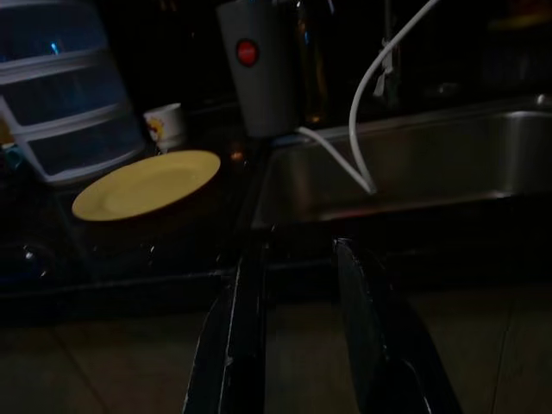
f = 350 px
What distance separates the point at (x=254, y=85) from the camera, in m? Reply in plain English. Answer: The estimated depth of the point at (x=254, y=85) from the camera is 0.652 metres.
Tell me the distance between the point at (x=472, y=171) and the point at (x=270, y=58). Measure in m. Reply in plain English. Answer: The segment joining the point at (x=472, y=171) and the point at (x=270, y=58) has a length of 0.442 metres.
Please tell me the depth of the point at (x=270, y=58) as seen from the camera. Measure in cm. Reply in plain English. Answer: The camera sees the point at (x=270, y=58) at a depth of 63.0 centimetres.
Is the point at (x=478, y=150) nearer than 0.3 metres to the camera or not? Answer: no
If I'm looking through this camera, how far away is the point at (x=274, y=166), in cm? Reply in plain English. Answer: From the lens, the point at (x=274, y=166) is about 65.5 centimetres away.
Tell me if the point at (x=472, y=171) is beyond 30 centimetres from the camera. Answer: yes
